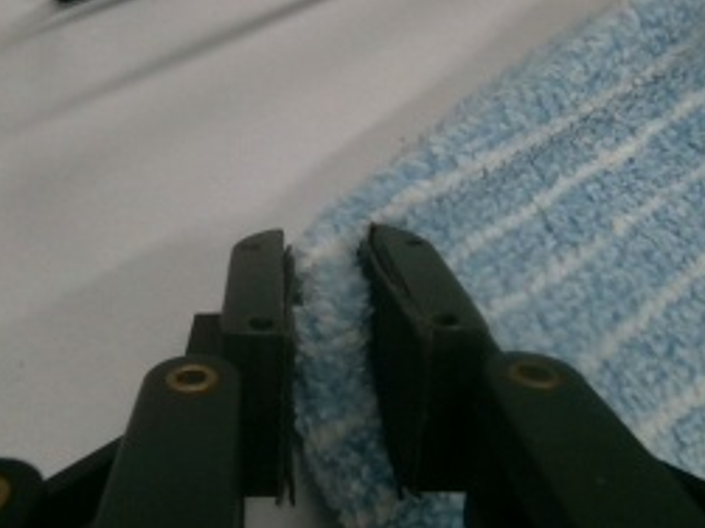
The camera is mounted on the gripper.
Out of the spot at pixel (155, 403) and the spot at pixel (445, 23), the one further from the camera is the spot at pixel (445, 23).
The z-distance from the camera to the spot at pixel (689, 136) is 121 millimeters.
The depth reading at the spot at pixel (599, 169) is 112 millimeters.
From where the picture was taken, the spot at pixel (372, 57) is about 150 millimeters away.
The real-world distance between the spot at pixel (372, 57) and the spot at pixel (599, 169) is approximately 63 millimeters.
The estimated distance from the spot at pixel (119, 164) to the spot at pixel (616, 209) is 92 millimeters.
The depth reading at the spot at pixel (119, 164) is 118 millimeters.
